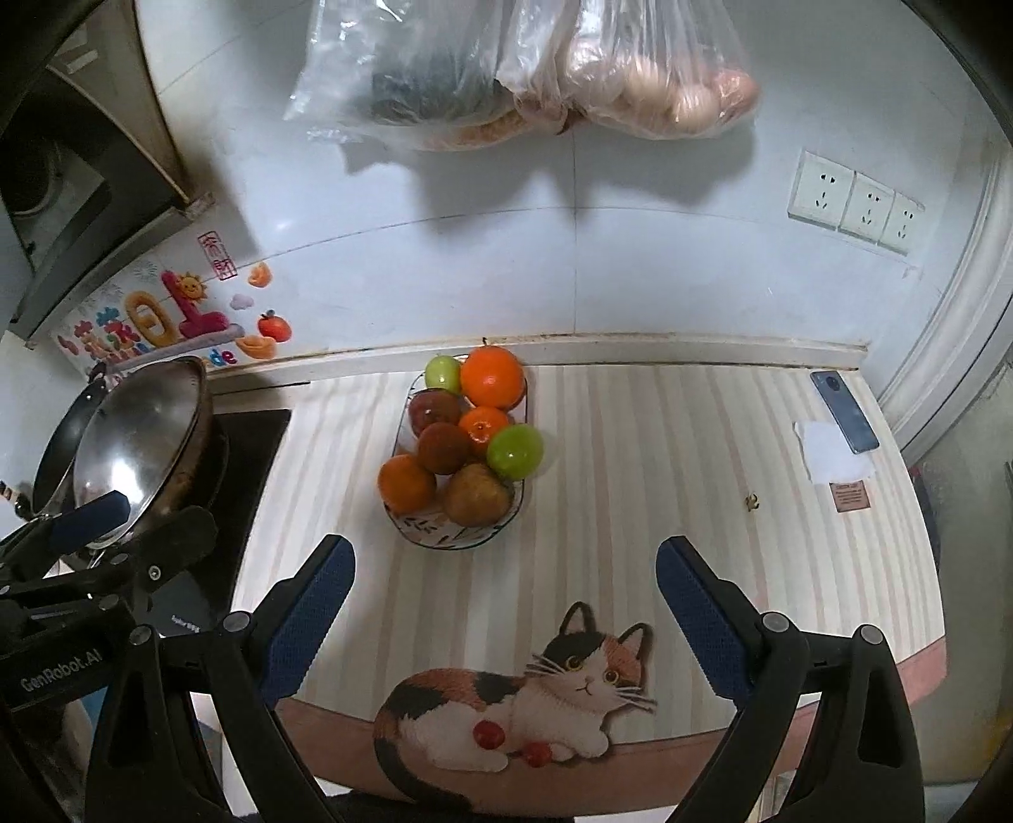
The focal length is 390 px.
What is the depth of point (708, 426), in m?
0.457
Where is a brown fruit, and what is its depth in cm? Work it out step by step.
Location: (476, 498)
Edges: (453, 476), (496, 522)
Size in pixels = √((496 - 453)² + (522 - 476)²) = 63 px
Real size ≈ 6.1 cm
Depth = focal length · real size / size in pixels = 390 · 6.1 / 63 = 37.8 cm
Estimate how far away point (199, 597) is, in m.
0.371
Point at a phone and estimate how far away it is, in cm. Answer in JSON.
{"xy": [831, 387], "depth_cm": 45.7}
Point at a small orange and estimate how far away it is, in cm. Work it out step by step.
Location: (490, 373)
Edges: (460, 377), (523, 377)
Size in pixels = 523 - 460 = 63 px
Real size ≈ 7.5 cm
Depth = focal length · real size / size in pixels = 390 · 7.5 / 63 = 46.4 cm
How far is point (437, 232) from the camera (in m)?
0.391
